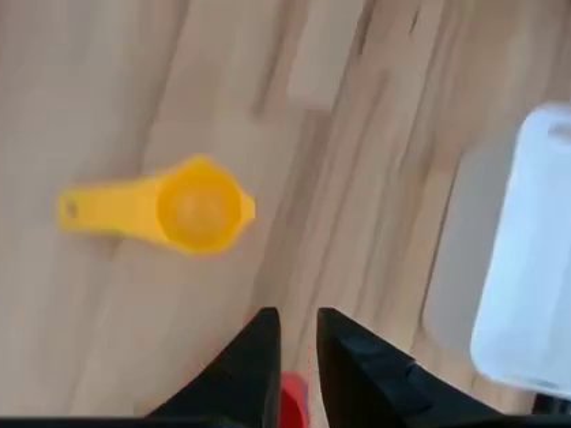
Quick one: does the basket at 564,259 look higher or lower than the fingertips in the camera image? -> Higher.
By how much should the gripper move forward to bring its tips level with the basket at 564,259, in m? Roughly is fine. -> Approximately 0.27 m.
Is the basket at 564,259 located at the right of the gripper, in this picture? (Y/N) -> Y.
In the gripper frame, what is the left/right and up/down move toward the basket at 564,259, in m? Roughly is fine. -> Right 0.26 m, down 0.09 m.
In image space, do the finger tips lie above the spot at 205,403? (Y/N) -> Y.
